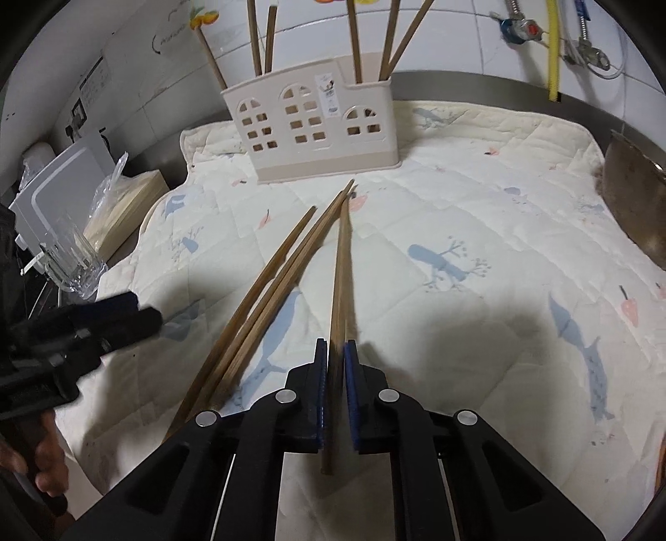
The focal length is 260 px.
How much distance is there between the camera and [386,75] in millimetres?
195

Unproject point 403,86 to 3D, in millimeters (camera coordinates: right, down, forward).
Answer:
(102, -279, 276)

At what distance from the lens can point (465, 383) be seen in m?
0.11

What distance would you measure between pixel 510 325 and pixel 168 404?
0.23m

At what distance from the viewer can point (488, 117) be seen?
0.855 ft

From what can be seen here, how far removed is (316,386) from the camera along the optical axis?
0.09m

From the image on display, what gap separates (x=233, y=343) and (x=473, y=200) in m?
0.24

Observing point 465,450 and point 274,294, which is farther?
point 274,294

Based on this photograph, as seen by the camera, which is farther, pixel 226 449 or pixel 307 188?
pixel 307 188

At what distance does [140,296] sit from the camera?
0.22 meters

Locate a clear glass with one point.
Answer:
(75,258)

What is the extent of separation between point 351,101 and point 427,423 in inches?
10.99

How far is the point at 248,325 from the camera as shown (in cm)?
16.3

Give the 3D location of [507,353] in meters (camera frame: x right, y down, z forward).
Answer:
(0.097, 0.039, 0.114)

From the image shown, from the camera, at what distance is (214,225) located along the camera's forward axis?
0.28 metres

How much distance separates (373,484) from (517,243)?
192mm

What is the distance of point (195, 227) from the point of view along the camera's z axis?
0.945ft

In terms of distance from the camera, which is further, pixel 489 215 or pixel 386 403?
pixel 489 215
